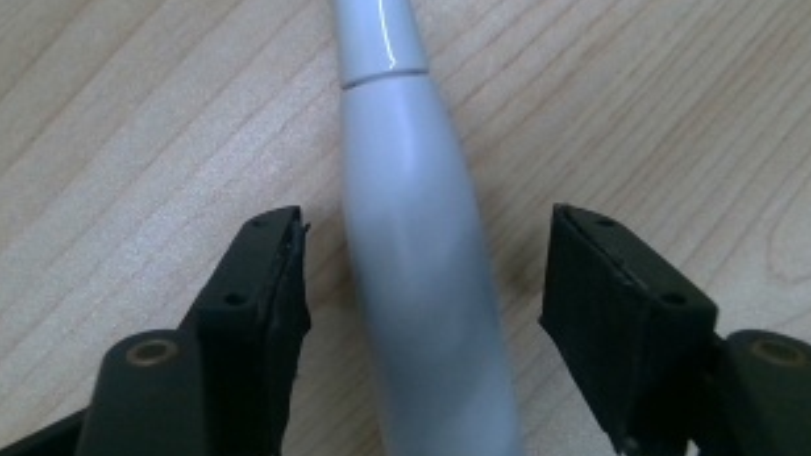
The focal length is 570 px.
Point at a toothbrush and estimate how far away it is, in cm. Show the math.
Pixel: (414, 233)
Endpoints: (349, 231), (474, 209)
Span in pixels = sqrt((474 - 349)^2 + (231 - 209)^2) = 127 px
Real span: about 2.0 cm
Distance from the camera = focal length * real span / span in pixels = 570 * 2.0 / 127 = 9.0 cm
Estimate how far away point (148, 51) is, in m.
0.113
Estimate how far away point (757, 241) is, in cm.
11.4
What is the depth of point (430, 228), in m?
0.085
